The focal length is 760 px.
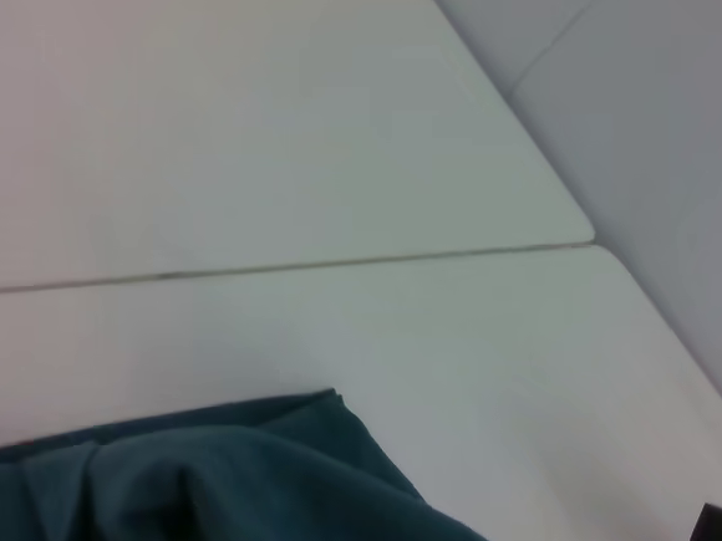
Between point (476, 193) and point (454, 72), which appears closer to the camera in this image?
point (476, 193)

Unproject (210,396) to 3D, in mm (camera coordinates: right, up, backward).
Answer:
(-72, -60, -363)

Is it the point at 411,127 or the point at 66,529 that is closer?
the point at 66,529

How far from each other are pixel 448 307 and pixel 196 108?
21.2 centimetres

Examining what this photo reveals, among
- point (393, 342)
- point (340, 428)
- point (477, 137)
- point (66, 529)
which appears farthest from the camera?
point (477, 137)

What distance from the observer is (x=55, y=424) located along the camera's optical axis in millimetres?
312

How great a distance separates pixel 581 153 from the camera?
73.5 centimetres

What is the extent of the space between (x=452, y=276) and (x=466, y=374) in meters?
0.085

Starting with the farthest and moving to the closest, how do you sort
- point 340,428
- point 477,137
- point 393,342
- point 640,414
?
point 477,137, point 640,414, point 393,342, point 340,428

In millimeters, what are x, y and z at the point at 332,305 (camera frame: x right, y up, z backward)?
(-17, -21, -450)

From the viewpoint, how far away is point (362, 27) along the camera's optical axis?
0.698 meters

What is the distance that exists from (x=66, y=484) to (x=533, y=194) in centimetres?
50.3

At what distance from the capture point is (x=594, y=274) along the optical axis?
66.3cm

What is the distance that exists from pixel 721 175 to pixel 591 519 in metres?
0.333

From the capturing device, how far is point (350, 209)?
518 millimetres

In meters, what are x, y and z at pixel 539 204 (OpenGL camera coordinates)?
(0.160, 0.059, -0.685)

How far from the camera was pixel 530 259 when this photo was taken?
0.616m

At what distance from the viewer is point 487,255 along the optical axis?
58.4cm

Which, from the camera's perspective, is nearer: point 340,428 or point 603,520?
point 340,428

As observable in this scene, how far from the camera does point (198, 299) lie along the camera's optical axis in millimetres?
395

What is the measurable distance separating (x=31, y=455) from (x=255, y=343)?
0.423 feet

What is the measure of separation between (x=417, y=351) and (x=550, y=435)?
10.6cm

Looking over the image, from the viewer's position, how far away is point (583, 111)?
0.732 metres
